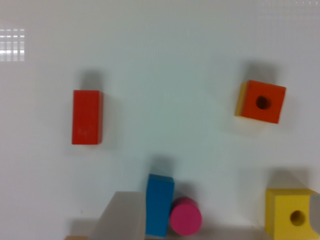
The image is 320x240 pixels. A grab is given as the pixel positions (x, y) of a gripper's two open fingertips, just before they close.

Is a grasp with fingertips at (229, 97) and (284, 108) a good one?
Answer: Yes

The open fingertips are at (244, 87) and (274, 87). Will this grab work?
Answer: No

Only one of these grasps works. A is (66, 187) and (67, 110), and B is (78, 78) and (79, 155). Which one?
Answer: B

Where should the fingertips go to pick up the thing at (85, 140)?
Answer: [[68, 116], [112, 118]]

